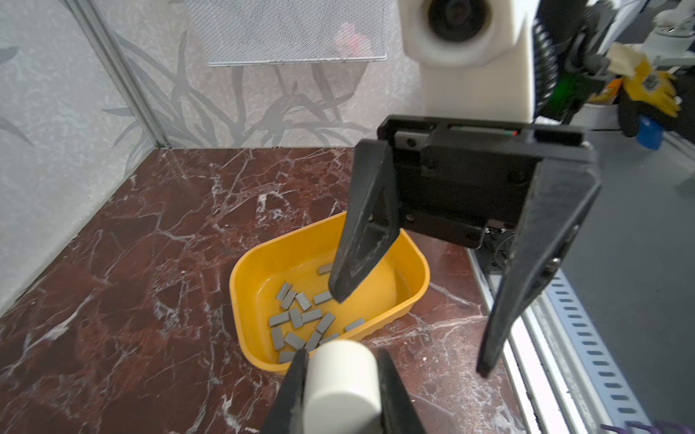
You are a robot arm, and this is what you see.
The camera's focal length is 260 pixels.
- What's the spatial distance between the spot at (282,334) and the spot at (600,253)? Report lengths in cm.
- Just about 50.8cm.
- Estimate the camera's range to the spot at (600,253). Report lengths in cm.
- I'd say 42.5cm.
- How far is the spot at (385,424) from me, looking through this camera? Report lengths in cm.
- I'd estimate 6.7cm.
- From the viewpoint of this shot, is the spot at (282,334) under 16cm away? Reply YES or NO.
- NO.
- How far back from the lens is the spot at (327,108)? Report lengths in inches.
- I'd say 26.4in.
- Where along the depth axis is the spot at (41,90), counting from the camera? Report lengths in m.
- It's 0.467m away.
